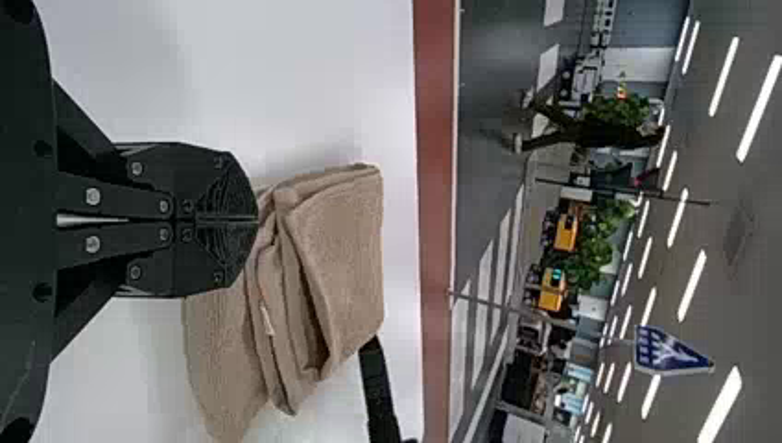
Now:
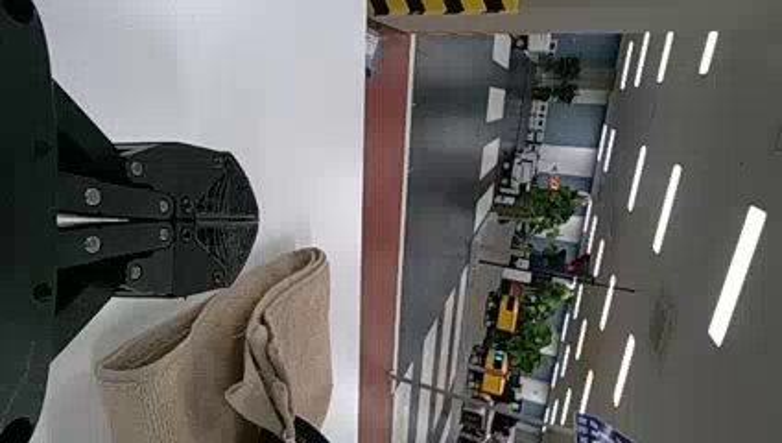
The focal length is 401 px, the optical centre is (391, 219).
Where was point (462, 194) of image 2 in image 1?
[516, 111]
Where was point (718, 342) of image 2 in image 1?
out of view
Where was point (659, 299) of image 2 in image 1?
[738, 212]
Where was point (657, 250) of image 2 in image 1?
[741, 157]
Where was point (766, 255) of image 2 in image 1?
out of view
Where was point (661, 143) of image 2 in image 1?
[758, 33]
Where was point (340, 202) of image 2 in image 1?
[393, 98]
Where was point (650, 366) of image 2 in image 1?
[721, 281]
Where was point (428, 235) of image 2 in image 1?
[482, 154]
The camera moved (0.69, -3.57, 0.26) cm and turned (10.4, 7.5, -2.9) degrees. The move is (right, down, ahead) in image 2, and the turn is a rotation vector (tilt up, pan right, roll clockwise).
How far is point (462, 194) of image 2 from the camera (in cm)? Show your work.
Same point in image 1: (516, 111)
Lens distortion: small
Without the rotation = (516, 111) rotated by (-10.4, -7.5, 2.9) degrees = (461, 193)
Parallax in x = 461 - 462 = -1 px, too small to triangulate
Depth by eye ~ 550.1 cm
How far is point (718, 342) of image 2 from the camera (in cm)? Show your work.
Same point in image 1: out of view, so can't triangulate
Depth by eye ~ 348.5 cm
